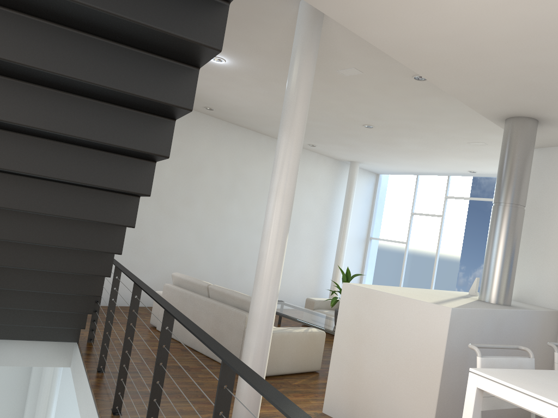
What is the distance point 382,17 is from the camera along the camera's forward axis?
92.0 inches

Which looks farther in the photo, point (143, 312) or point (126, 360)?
point (143, 312)

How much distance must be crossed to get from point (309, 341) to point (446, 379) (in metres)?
1.46

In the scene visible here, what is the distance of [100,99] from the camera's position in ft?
6.25

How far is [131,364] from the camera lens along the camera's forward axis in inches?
135

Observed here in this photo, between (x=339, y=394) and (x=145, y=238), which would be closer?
(x=339, y=394)

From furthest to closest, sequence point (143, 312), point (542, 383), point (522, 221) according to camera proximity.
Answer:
point (143, 312)
point (522, 221)
point (542, 383)

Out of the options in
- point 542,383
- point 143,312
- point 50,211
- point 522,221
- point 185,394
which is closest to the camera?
point 542,383

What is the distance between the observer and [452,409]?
2.69 metres

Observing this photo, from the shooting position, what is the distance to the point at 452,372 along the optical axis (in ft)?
8.69

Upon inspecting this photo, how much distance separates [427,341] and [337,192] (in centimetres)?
524

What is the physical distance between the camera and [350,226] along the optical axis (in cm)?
807

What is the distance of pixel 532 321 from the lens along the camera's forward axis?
3422 mm

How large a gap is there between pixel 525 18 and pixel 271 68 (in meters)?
2.16

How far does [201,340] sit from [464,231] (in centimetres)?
643

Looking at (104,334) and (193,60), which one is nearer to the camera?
(193,60)

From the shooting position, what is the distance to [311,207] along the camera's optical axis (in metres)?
7.39

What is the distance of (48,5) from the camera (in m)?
1.48

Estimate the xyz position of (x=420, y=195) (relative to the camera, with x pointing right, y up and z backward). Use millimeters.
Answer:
(2298, 430, -7822)

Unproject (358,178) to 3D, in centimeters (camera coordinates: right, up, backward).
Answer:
(134, 72, -810)

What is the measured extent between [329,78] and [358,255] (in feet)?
15.7

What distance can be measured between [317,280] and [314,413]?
461 centimetres

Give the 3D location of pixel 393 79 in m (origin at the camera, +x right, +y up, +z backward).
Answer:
(0.88, 1.10, -3.71)
